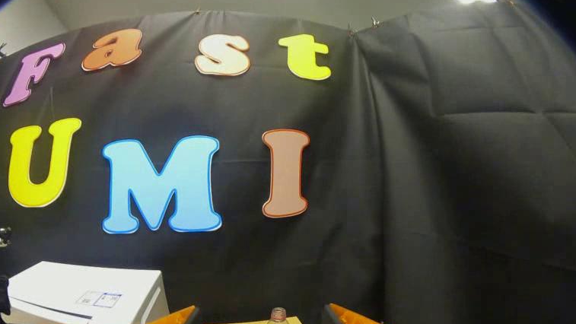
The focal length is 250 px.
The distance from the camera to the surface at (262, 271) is 27.4 inches.
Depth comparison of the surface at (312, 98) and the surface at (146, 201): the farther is the surface at (312, 98).
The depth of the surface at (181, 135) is 26.6 inches.
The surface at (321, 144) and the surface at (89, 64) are 34.9 inches apart.
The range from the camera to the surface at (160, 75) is 26.5 inches.
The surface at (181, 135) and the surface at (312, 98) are 17.9 inches apart.
